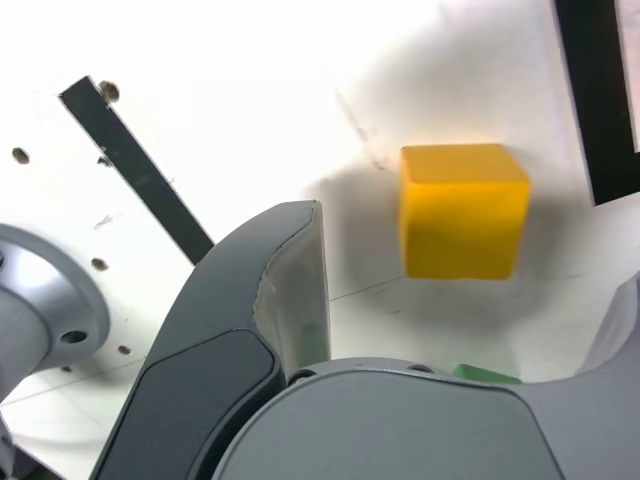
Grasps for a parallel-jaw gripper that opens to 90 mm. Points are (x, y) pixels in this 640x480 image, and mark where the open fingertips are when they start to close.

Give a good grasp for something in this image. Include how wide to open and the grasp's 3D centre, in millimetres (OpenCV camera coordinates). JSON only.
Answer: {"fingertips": [[396, 265], [517, 108]], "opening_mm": 81, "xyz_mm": [55, -18, 162]}

